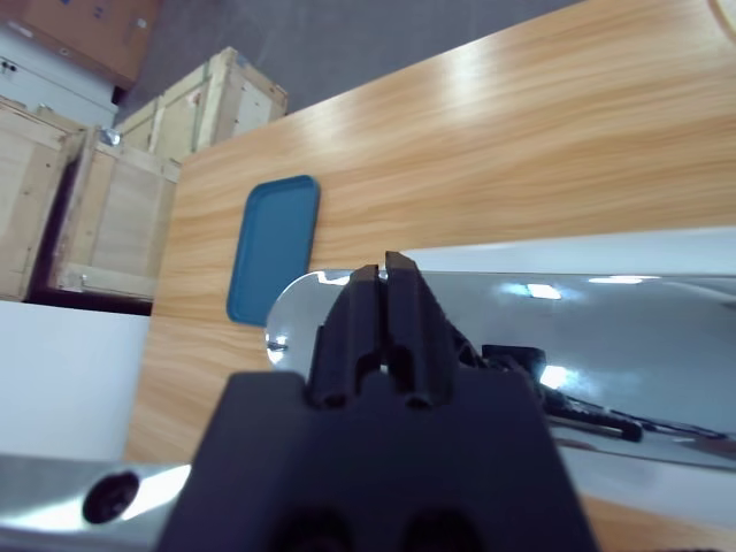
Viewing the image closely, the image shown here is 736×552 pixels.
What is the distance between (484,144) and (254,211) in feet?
1.189

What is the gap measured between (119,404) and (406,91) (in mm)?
771

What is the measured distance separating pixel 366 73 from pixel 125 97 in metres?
2.800

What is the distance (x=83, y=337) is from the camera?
2.082ft

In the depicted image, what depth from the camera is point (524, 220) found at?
323 mm

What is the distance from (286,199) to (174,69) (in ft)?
9.323

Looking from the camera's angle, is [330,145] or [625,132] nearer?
[625,132]

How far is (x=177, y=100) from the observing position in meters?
1.564

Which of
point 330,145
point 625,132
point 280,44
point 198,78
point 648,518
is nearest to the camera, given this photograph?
point 648,518

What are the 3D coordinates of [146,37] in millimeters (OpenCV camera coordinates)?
(-2145, -2371, 3095)

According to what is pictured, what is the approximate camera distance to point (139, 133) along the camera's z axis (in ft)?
5.742

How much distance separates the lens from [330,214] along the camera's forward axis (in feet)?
1.502

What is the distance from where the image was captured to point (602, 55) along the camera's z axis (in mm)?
307

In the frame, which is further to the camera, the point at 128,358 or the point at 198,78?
the point at 198,78

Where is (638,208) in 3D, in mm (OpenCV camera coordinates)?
(213, -68, 276)

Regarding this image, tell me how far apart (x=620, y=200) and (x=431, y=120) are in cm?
21.7

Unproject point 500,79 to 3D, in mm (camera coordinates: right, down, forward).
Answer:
(129, -223, 356)

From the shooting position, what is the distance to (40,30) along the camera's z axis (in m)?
2.469

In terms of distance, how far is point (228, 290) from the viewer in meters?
0.552

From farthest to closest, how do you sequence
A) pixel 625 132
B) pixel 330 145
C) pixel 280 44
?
1. pixel 280 44
2. pixel 330 145
3. pixel 625 132

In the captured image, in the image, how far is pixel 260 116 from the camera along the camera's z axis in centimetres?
152.1

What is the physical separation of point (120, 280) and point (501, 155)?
939mm
